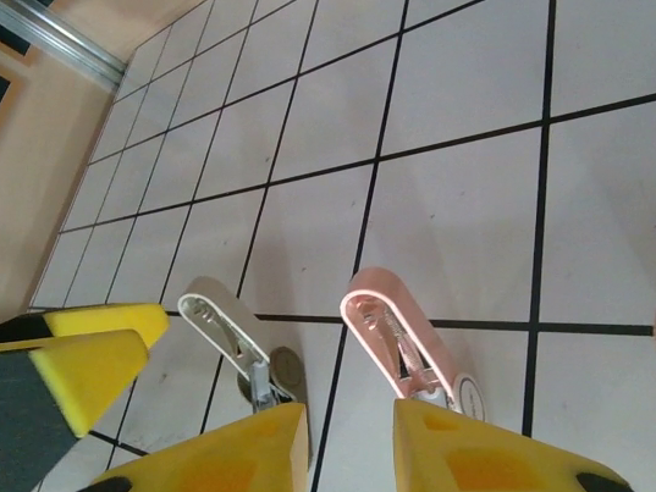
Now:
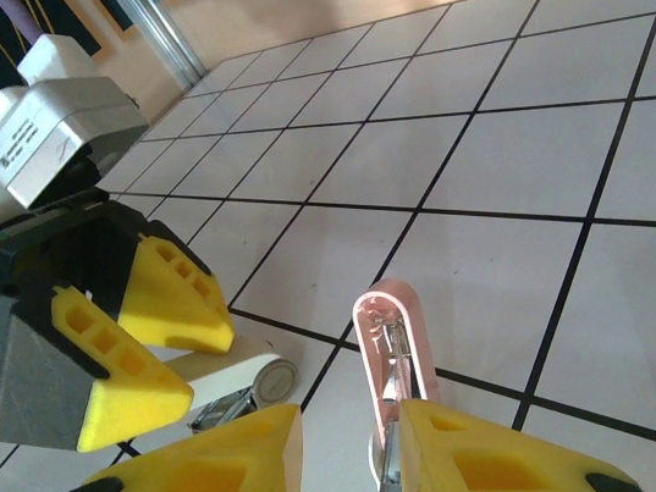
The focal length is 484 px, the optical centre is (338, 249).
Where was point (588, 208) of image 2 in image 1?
[542, 108]
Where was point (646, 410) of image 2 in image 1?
[647, 308]
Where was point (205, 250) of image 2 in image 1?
[192, 261]
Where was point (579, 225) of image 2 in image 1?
[538, 129]
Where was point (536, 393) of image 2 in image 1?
[541, 320]
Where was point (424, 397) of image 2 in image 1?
[435, 368]
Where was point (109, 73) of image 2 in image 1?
[31, 104]
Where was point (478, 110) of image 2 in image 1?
[404, 28]
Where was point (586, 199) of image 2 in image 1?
[538, 98]
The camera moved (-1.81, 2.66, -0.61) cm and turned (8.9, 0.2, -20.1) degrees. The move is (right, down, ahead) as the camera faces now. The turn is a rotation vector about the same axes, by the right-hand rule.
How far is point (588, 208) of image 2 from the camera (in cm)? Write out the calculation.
Match in image 1: (542, 108)
Lens distortion: small
With the camera's turn undone = (542, 108) rotated by (-8.9, -0.2, 20.1) degrees = (558, 261)
Parallax in y = 261 − 208 = 53 px
Pixels from centre = 261 − 249 = 12 px
Depth = (focal length × move down − pixels from centre × move ahead) ÷ parallax = (484 × 2.66 − 12 × (-0.61)) ÷ 53 = (1287.44 − (-7.32)) ÷ 53 = 1294.76 ÷ 53 = 24.4 cm
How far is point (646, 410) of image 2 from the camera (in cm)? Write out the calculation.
Match in image 1: (647, 308)
Lens distortion: small
With the camera's turn undone = (647, 308) rotated by (-8.9, -0.2, 20.1) degrees = (606, 494)
Parallax in y = 494 − 410 = 84 px
Pixels from centre = 494 − 249 = 245 px
Depth = (focal length × move down − pixels from centre × move ahead) ÷ parallax = (484 × 2.66 − 245 × (-0.61)) ÷ 84 = (1287.44 − (-149.45)) ÷ 84 = 1436.89 ÷ 84 = 17.1 cm
